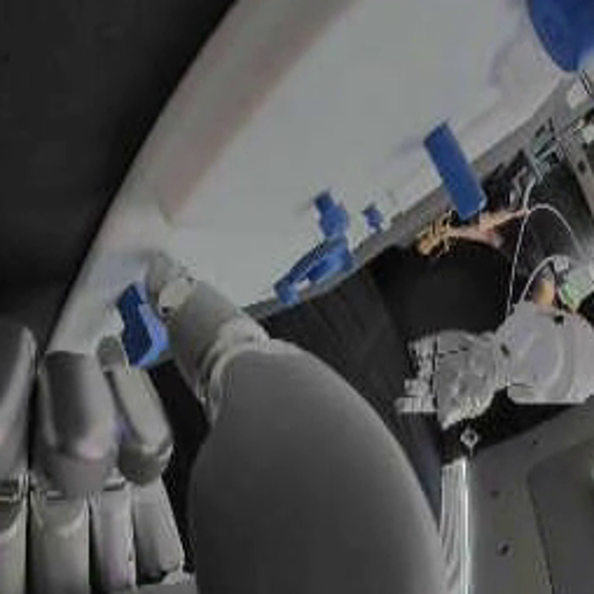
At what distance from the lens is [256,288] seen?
28.3 centimetres

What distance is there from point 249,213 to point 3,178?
0.077 metres

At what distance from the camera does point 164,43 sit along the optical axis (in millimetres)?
60

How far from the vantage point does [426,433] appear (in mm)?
2568

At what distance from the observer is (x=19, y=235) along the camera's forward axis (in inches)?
2.53

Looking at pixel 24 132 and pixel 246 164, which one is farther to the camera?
pixel 246 164

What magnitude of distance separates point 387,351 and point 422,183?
7.066ft

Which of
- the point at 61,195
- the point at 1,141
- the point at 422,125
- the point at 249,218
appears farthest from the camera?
the point at 422,125

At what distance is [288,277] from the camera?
310 millimetres

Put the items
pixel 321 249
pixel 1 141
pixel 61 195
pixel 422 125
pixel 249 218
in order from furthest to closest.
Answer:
pixel 321 249 → pixel 422 125 → pixel 249 218 → pixel 61 195 → pixel 1 141

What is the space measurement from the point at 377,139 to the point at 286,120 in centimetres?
6.0

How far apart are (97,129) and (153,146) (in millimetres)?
16

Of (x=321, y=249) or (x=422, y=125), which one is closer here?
(x=422, y=125)

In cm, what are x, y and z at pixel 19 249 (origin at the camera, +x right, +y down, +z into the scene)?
(-7.6, -1.6, 6.7)

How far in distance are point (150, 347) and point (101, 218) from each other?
0.046 metres

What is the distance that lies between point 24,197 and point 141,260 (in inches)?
2.23

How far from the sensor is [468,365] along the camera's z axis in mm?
437

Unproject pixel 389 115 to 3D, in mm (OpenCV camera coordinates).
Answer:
(35, -52, 111)

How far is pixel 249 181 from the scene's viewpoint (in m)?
0.092

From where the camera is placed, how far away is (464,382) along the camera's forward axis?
0.428 metres

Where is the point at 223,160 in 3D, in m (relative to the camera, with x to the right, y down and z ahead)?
(-0.016, -0.027, 0.074)

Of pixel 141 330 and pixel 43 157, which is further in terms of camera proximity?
pixel 141 330

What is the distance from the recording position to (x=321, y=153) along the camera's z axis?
10.6 cm
